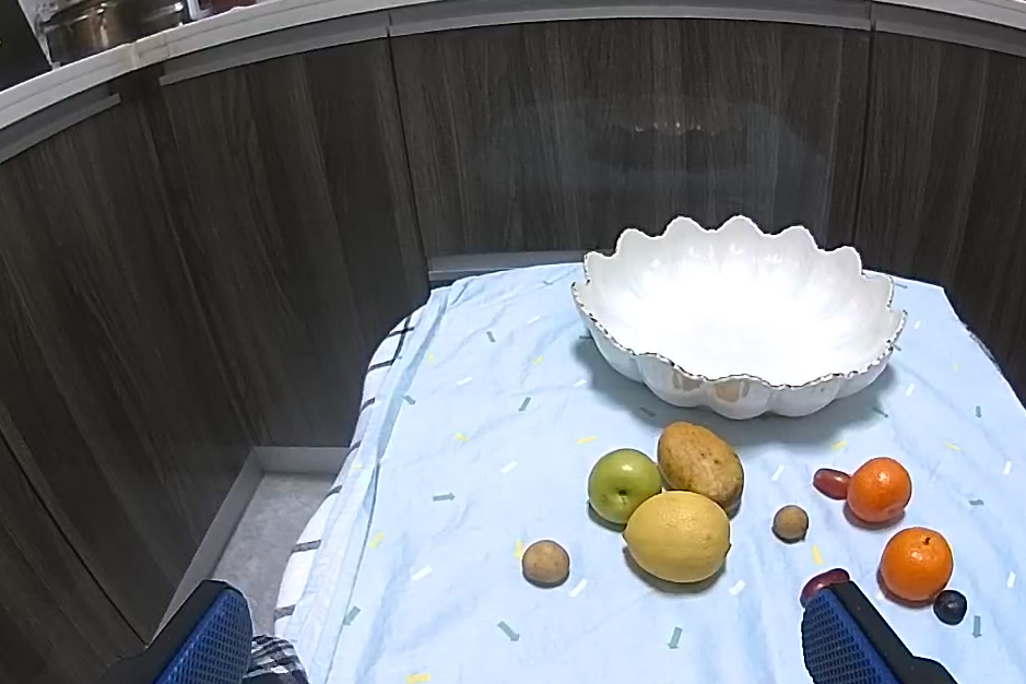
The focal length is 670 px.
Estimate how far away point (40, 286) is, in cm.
61.4
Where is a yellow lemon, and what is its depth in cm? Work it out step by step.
Location: (676, 532)
Edges: (624, 537), (729, 537)
Apparent size = 729 − 624 = 105 px
Real size ≈ 6.0 cm
Depth = focal length × real size ÷ apparent size = 670 × 6.0 ÷ 105 = 38.3 cm
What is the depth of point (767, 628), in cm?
34.5
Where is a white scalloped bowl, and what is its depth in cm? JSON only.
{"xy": [738, 320], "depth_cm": 60.5}
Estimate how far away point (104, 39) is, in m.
1.03
